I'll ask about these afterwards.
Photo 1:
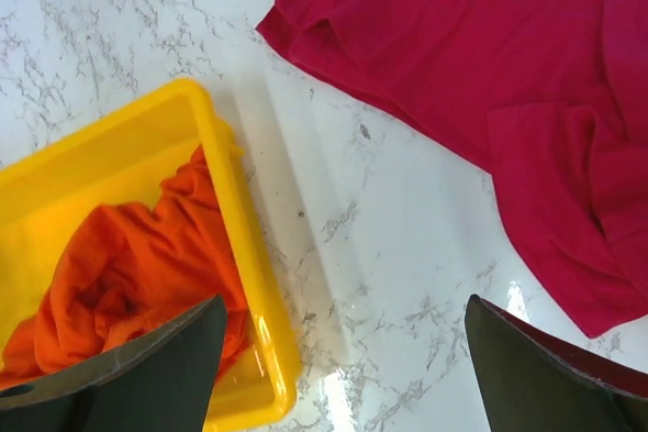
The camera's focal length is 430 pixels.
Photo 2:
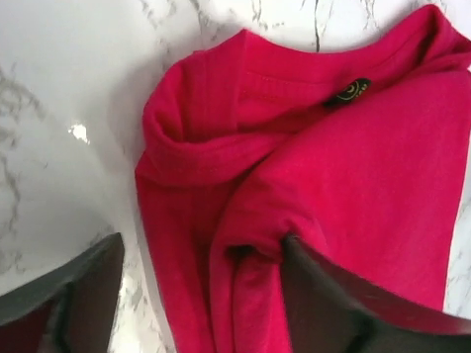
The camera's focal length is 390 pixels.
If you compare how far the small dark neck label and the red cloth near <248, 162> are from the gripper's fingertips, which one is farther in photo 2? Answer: the small dark neck label
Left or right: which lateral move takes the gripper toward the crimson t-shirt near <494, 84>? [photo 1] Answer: right
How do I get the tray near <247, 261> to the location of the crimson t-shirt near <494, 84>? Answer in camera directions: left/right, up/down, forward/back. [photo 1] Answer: 6.6 inches to the right; 4.8 inches up; 0.3 inches forward
